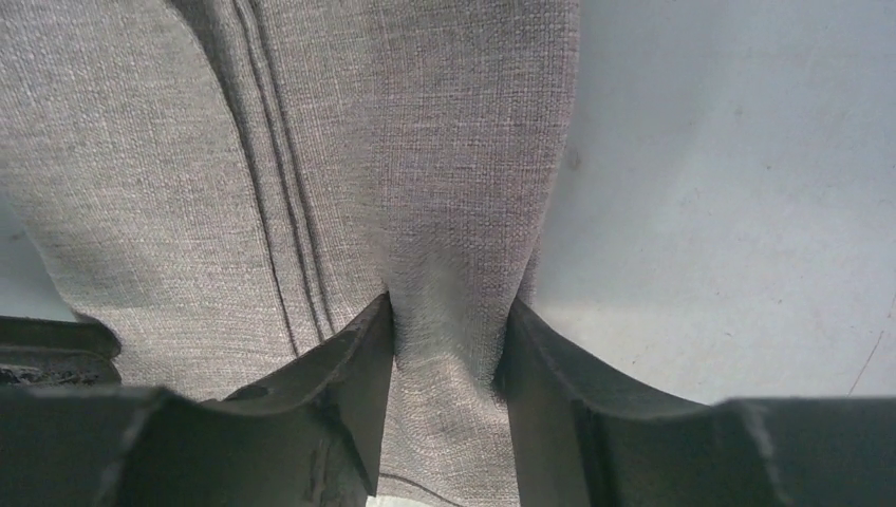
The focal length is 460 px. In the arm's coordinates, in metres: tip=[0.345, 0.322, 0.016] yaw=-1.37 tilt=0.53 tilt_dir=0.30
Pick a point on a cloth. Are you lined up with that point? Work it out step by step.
Cloth: at (281, 157)
Spot straight below the gripper: (447, 305)
Error right in the picture ≈ -0.046 m
Error up in the picture ≈ 0.048 m
Picture right, in the arm's axes = (cos(yaw), sin(yaw)) = (cos(-1.37), sin(-1.37)) = (0.199, -0.980)
Picture up, in the arm's axes = (-sin(yaw), cos(yaw)) = (0.980, 0.199)
Move = error right × picture right + error up × picture up = -0.046 × (0.199, -0.980) + 0.048 × (0.980, 0.199) = (0.038, 0.055) m
New position = tip + move = (0.345, 0.322) + (0.038, 0.055) = (0.383, 0.377) m
Length of the move = √(0.038² + 0.055²) = 0.067 m
Lined up (within 0.02 m)? 0.067 ≥ 0.02, so no
